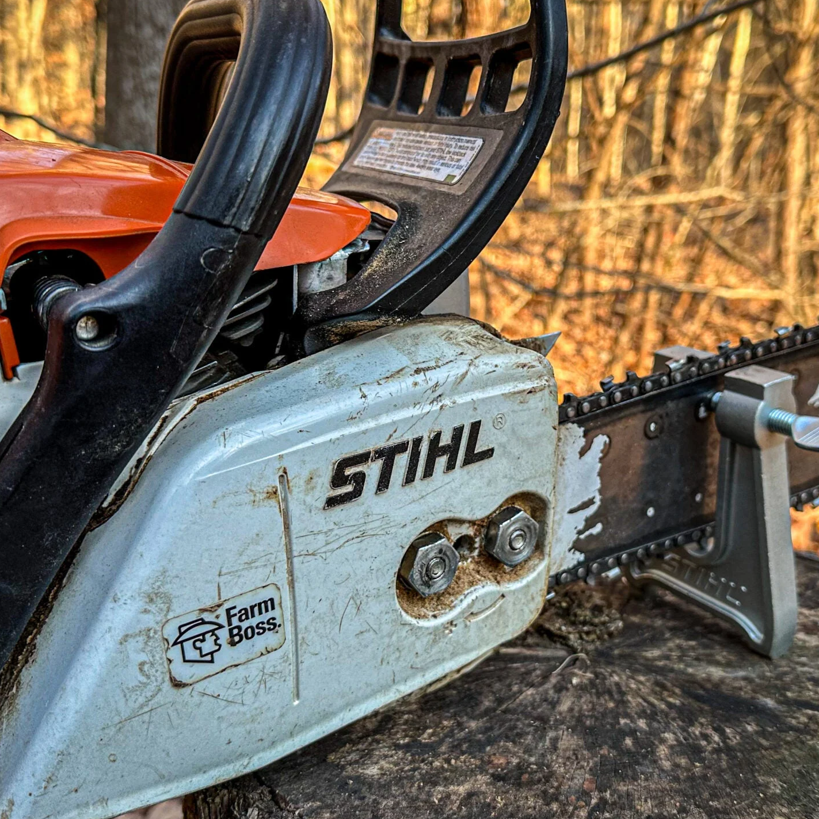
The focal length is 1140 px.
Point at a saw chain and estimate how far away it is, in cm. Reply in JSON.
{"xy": [804, 349], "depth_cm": 49.7}
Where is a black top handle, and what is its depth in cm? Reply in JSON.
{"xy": [73, 423], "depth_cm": 32.4}
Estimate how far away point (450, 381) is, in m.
0.369
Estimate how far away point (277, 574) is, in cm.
35.2
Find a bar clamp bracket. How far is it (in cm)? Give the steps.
Location: (751, 510)
Opposite edges: (751, 646), (769, 369)
Span in pixels = √((769 − 751)² + (646 − 369)²) = 278 px
True span ≈ 11.5 cm
Depth = focal length × true span ÷ span in pixels = 1140 × 11.5 ÷ 278 = 47.2 cm
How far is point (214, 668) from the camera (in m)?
0.350
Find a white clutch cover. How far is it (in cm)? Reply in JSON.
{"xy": [269, 581], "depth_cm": 35.1}
